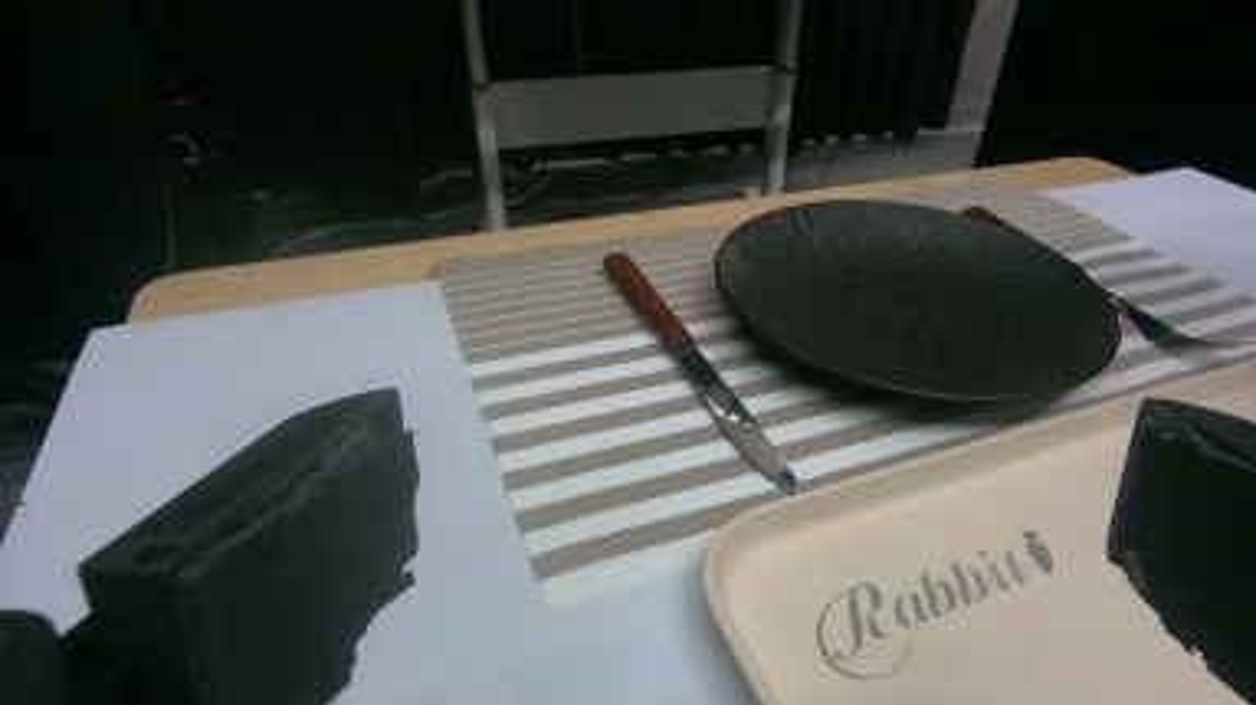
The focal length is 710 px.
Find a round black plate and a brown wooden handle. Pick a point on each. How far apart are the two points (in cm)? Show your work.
Round black plate: at (900, 293), depth ≈ 39.7 cm
Brown wooden handle: at (624, 273), depth ≈ 40.0 cm
Difference across the image ≈ 15.4 cm
Depth difference = 40.0 - 39.7 = 0.3 cm
Total distance = √(difference across the image² + depth difference²) = √(15.4² + 0.3²) = 15.4 cm
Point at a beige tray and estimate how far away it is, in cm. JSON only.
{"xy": [1041, 690], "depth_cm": 21.6}
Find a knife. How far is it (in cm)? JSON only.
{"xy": [726, 408], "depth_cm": 31.8}
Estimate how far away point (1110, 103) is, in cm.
120.4
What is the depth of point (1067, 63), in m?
1.30
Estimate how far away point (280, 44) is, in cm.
149.4
